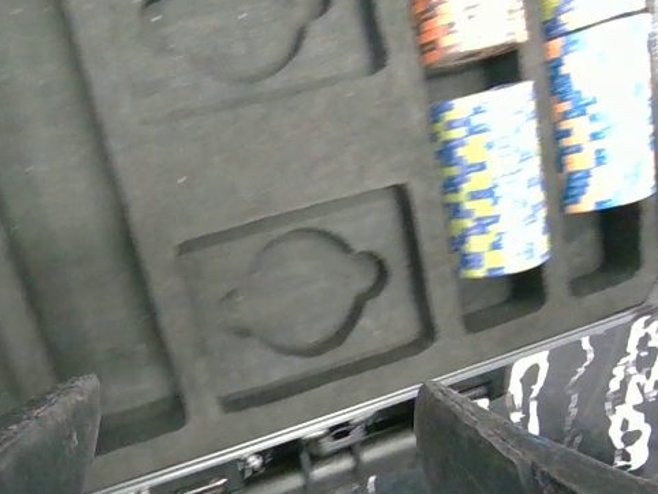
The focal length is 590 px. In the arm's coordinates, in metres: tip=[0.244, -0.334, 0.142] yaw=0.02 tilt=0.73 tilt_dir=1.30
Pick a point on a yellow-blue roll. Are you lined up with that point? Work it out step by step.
Yellow-blue roll: pixel (485, 134)
Going straight down, the gripper lands at: (205, 331)
Gap right in the image ≈ 0.097 m
Gap up in the image ≈ 0.072 m
Image right, in the arm's axes = (cos(yaw), sin(yaw)) = (cos(0.02), sin(0.02)) = (1.000, 0.020)
Image up, in the arm's axes = (-sin(yaw), cos(yaw)) = (-0.020, 1.000)
Move = gap right × image right + gap up × image up = 0.097 × (1.000, 0.020) + 0.072 × (-0.020, 1.000) = (0.096, 0.074) m
New position = tip + move = (0.244, -0.334) + (0.096, 0.074) = (0.340, -0.260) m
Distance to move = √(0.096² + 0.074²) = 0.121 m
Lined up (within 0.02 m)? 0.121 ≥ 0.02, so no
